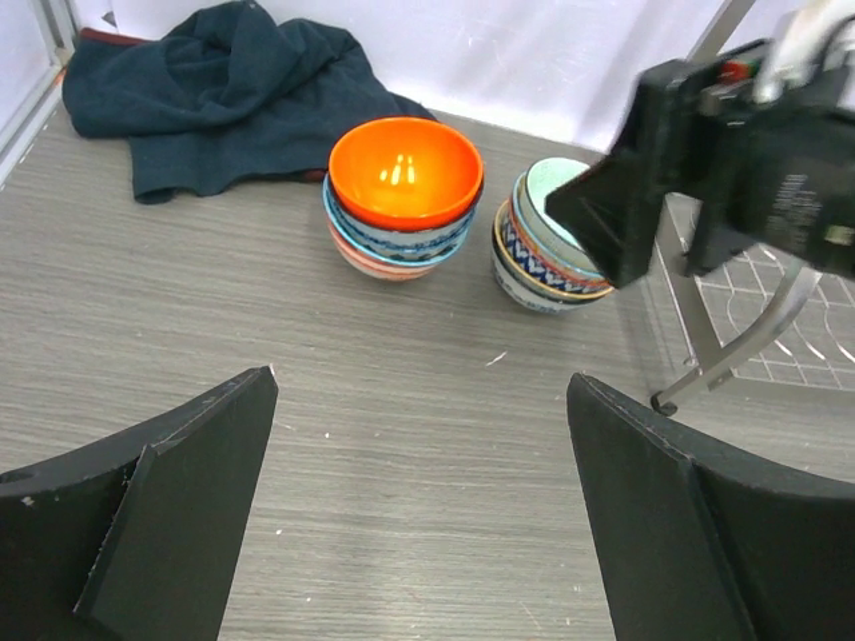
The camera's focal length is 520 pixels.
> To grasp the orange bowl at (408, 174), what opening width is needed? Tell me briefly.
That'd be about 0.112 m.
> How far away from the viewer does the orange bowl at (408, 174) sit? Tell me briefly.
Depth: 0.411 m.
